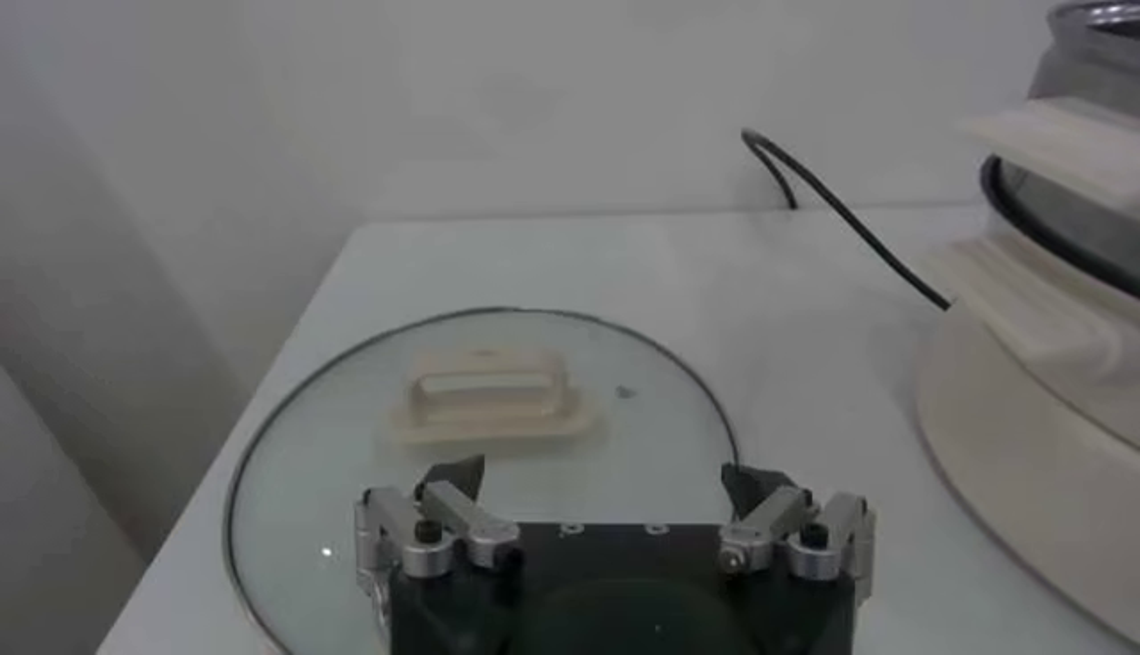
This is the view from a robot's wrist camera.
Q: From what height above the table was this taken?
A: 250 mm
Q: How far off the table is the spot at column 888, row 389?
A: 0 mm
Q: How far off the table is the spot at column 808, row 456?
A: 0 mm
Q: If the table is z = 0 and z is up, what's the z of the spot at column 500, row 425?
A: 34 mm
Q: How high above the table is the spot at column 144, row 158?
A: 68 mm
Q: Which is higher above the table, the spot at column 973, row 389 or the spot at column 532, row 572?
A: the spot at column 532, row 572
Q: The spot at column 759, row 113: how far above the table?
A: 92 mm
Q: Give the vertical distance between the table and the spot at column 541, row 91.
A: 116 mm
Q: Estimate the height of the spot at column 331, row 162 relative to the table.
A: 58 mm
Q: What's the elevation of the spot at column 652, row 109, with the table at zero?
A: 98 mm
